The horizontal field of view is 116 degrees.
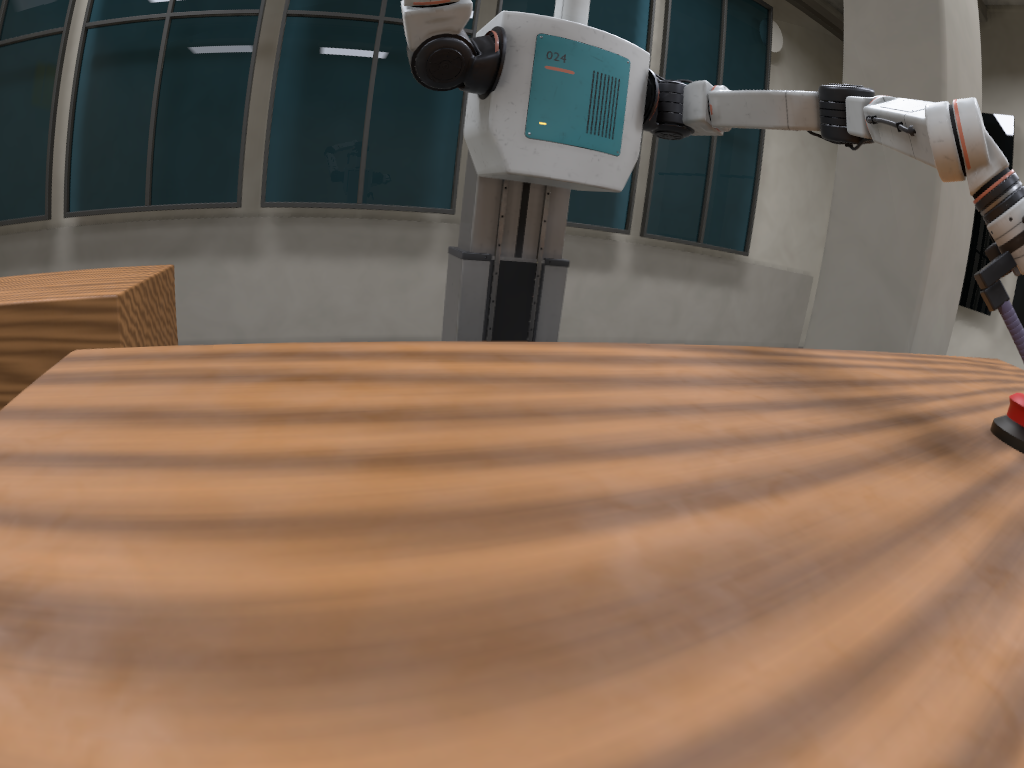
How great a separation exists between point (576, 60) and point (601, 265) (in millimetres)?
3240

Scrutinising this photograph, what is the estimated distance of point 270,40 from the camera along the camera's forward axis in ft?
8.124

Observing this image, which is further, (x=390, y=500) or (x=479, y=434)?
(x=479, y=434)

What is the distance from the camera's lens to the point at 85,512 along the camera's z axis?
150 millimetres

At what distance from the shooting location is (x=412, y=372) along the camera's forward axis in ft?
1.172

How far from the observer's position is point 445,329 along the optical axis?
44.60 inches

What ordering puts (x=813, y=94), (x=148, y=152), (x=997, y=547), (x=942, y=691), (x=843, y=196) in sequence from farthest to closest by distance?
(x=148, y=152) > (x=843, y=196) > (x=813, y=94) > (x=997, y=547) > (x=942, y=691)

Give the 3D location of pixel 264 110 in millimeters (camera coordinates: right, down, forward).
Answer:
(-1591, -1758, 2649)

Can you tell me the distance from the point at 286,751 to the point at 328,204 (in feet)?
10.583

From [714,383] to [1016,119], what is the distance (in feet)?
17.894

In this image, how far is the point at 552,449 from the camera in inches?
10.48

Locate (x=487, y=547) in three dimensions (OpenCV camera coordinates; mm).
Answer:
(-9, 61, 182)

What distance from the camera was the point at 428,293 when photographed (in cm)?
347.1

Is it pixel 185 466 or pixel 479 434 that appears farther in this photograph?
pixel 479 434

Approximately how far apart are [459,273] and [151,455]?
0.867 m

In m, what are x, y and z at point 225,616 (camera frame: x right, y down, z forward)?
(-0.088, 0.071, 0.126)

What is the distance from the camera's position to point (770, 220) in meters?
4.475

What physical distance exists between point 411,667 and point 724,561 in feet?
0.422

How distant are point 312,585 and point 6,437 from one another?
0.221 meters

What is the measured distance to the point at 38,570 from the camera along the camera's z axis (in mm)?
114

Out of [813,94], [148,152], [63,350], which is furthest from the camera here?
[148,152]

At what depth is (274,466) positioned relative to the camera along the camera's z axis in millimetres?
213

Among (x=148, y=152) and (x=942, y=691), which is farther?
(x=148, y=152)
